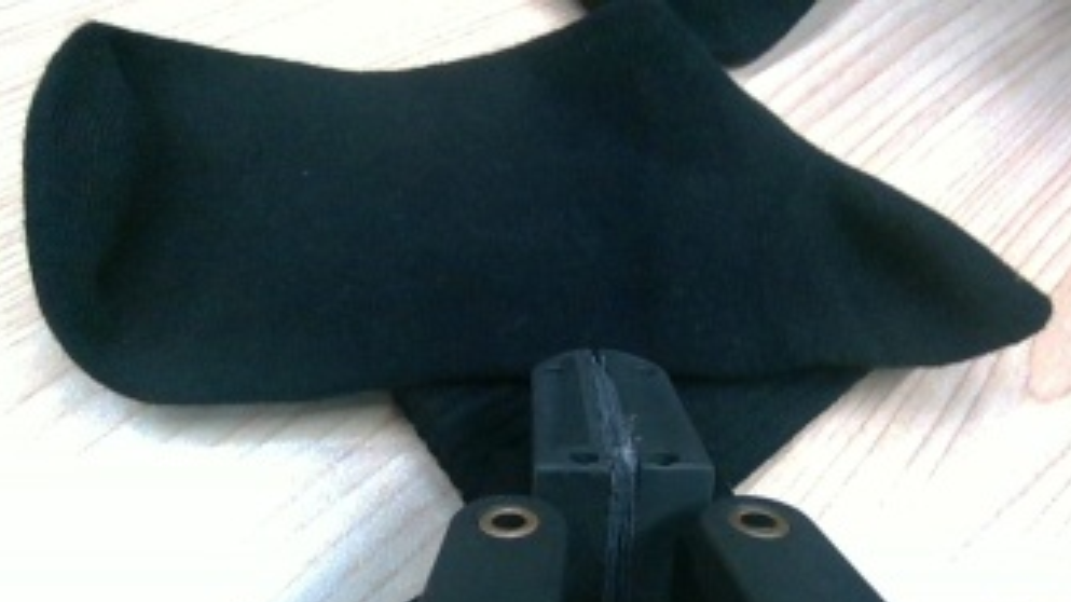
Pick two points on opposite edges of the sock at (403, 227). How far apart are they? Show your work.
Physical size ≈ 17.2 cm
Endpoints: (28, 219), (973, 241)
Size in the image = √((973 - 28)² + (241 - 219)²) = 945 px
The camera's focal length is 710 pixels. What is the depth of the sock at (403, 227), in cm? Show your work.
Depth = focal length · physical size / size in the image = 710 · 17.2 / 945 = 12.9 cm
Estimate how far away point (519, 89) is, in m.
0.152
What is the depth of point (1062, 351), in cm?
14.5
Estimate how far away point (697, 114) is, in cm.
14.5
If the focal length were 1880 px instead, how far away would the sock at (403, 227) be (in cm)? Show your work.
Depth = focal length · physical size / size in the image = 1880 · 17.2 / 945 = 34.2 cm
